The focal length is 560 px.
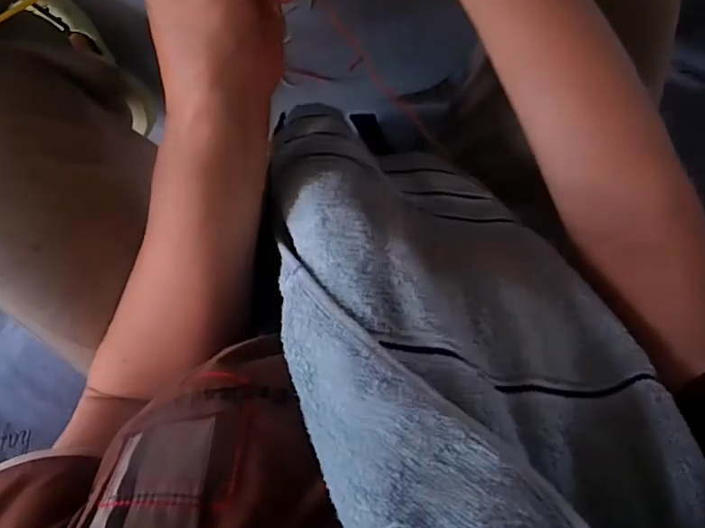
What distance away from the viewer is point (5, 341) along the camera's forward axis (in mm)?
464

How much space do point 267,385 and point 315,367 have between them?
3.3 cm

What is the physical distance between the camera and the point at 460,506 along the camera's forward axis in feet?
0.49

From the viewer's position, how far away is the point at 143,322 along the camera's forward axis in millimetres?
291

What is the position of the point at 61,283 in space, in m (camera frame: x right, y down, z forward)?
(-0.159, 0.013, 0.279)

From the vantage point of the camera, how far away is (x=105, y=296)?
0.30 meters

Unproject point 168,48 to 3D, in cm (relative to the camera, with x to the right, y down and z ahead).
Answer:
(-7.6, -9.4, 21.9)

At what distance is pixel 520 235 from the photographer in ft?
0.96

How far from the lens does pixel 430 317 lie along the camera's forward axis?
21.2 centimetres

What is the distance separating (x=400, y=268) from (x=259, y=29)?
0.12 metres

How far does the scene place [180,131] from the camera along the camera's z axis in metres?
0.23

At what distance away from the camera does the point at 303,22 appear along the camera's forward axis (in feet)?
2.31

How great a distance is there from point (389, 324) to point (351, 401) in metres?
0.04

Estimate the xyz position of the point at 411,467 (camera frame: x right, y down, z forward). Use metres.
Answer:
(0.022, 0.062, 0.166)

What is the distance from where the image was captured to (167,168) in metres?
0.25
